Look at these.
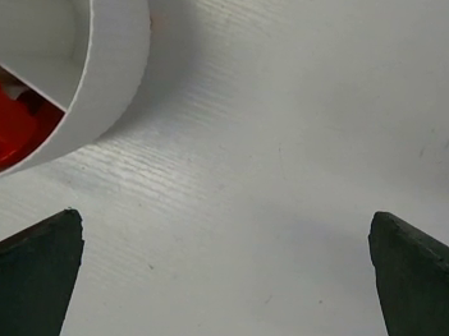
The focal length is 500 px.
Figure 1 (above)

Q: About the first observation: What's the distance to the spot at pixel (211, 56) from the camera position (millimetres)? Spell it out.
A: Two hundred eighty-eight millimetres.
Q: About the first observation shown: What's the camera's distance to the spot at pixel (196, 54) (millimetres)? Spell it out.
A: Two hundred eighty-nine millimetres.
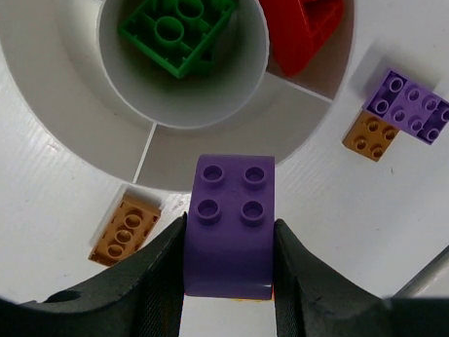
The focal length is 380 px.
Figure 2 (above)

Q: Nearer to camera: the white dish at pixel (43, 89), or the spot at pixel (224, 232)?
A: The spot at pixel (224, 232).
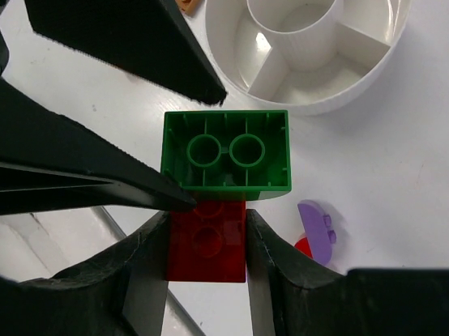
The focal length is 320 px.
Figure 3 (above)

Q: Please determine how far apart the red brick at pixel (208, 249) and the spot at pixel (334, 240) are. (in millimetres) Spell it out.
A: Two hundred thirteen millimetres.
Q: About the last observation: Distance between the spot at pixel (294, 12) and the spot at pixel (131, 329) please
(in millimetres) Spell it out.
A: Three hundred three millimetres.
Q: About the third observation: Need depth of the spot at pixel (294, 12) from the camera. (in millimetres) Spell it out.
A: Three hundred millimetres.
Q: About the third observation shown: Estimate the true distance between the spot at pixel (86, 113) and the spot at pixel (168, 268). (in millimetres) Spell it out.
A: Three hundred fifty-seven millimetres.
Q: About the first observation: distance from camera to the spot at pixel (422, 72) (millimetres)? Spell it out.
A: Two hundred sixty-six millimetres.
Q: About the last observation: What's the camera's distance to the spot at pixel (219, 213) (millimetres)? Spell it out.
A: One hundred thirty millimetres.
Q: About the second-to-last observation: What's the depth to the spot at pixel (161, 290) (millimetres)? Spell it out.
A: Ninety-nine millimetres.
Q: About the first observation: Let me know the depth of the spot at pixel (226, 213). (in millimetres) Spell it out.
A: Three hundred three millimetres.
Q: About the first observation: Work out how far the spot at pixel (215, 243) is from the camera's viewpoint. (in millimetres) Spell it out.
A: Three hundred eight millimetres.
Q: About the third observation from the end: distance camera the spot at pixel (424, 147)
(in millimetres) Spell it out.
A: Two hundred seventy-three millimetres.
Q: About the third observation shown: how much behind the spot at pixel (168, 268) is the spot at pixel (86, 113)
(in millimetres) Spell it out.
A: Two hundred ninety-seven millimetres.
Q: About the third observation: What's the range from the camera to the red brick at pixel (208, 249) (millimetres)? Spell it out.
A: One hundred twenty-six millimetres.
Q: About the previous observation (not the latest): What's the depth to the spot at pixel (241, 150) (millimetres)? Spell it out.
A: Two hundred fifteen millimetres.
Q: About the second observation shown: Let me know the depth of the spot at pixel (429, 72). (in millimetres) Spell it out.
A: Two hundred seventy-two millimetres.
